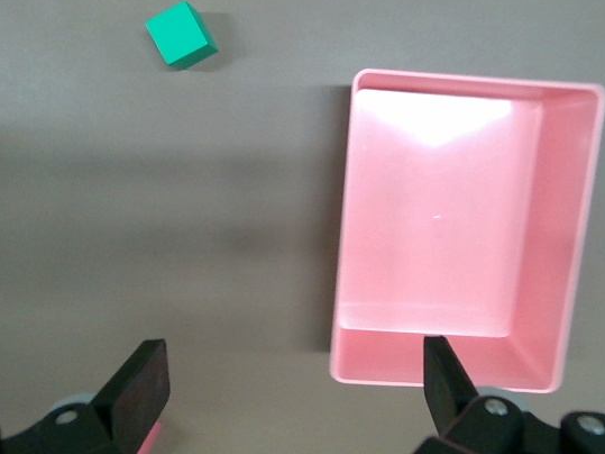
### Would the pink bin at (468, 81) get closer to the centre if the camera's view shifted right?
yes

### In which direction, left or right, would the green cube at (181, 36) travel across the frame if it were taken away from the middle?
left

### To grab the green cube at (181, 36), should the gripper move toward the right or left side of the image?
left

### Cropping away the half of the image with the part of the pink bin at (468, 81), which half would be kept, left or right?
left

